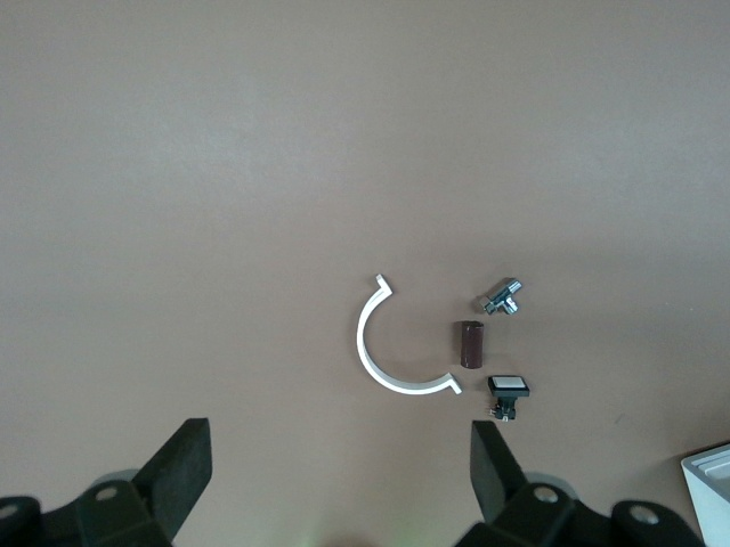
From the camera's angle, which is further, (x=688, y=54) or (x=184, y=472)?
(x=688, y=54)

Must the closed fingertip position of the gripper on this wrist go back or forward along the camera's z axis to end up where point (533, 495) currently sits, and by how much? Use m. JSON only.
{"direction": "back", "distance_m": 0.058}

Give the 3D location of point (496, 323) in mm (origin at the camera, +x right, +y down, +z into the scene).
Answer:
(179, 63, 619)

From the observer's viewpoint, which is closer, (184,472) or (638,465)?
(184,472)

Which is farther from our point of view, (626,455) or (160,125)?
(626,455)

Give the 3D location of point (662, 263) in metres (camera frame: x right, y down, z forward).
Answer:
(0.401, -0.020, 0.598)

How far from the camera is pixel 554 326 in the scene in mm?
618

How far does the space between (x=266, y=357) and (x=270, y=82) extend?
1.222 feet

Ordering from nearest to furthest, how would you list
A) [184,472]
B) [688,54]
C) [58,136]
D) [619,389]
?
1. [184,472]
2. [688,54]
3. [58,136]
4. [619,389]

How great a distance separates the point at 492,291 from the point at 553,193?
153mm

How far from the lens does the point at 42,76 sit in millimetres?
569

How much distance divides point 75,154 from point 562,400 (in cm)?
75.9

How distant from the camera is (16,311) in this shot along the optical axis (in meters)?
0.63

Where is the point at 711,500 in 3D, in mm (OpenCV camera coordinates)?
(462, 301, 593)

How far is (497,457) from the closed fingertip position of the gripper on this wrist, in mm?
63

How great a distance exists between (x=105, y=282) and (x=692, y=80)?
0.82m

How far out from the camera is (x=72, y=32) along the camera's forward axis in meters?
0.56

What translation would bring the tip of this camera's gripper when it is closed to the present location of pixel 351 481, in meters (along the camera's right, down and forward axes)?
(-0.015, 0.248, 0.507)

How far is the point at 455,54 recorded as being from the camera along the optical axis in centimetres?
55.3

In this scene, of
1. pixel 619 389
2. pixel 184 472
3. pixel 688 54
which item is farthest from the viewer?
pixel 619 389

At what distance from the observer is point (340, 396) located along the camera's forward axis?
645mm

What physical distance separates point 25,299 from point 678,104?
0.92 meters

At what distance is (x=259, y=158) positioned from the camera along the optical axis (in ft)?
1.91

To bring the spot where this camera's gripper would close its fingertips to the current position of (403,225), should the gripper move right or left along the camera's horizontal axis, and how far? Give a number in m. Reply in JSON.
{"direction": "right", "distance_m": 0.057}

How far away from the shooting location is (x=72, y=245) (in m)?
0.61

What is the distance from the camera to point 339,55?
0.56 metres

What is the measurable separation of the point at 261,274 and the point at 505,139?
372 mm
